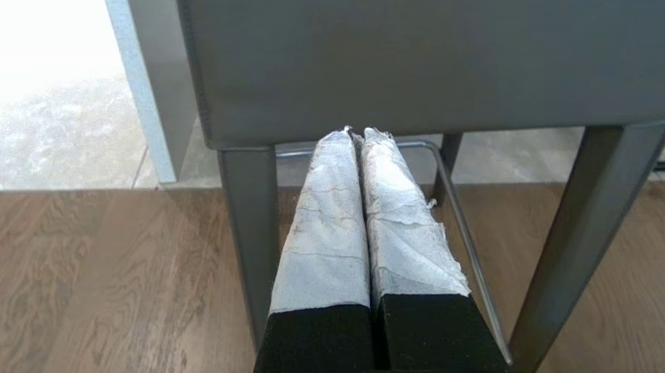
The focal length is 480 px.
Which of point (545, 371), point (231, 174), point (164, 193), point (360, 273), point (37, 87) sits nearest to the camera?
point (360, 273)

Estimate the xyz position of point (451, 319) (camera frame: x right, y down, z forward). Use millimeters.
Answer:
(20, 23, 83)

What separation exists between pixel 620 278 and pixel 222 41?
0.950 m

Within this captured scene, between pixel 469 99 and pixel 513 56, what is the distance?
4.0cm

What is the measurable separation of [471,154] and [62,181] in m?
0.992

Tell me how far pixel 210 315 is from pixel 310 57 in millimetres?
671

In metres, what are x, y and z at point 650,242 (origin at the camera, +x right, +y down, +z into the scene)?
(0.664, 0.116, 1.009)

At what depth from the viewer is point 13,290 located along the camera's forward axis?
2.852ft

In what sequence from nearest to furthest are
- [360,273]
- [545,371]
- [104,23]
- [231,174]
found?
[360,273] < [231,174] < [545,371] < [104,23]

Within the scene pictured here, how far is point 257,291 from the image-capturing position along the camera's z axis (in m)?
0.466

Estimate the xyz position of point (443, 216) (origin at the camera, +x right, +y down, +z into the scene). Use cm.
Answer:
(24.0, 6.4, 103.9)

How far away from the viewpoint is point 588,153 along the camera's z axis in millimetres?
446

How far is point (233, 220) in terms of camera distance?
0.396m

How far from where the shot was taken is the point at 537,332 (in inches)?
23.98

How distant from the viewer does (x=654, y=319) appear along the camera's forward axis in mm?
882

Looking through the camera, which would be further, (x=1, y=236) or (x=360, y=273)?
(x=1, y=236)

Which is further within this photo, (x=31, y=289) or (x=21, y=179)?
(x=21, y=179)

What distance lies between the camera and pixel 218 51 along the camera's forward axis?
29.0 centimetres

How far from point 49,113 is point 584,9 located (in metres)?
1.351

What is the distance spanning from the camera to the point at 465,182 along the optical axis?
3.683 feet

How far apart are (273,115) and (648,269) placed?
94.6 cm

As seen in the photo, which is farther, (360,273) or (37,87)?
(37,87)

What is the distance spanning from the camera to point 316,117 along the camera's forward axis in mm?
334
